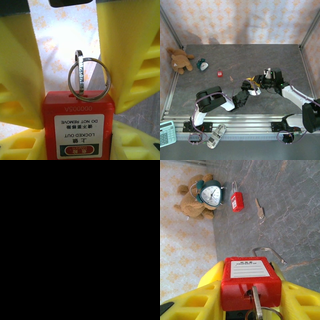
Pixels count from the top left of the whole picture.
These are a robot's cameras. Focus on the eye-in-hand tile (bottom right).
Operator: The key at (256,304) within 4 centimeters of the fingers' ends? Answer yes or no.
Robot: Yes.
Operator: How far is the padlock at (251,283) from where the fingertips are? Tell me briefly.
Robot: Right now, the padlock at (251,283) is 1.7 centimeters from the gripper tips.
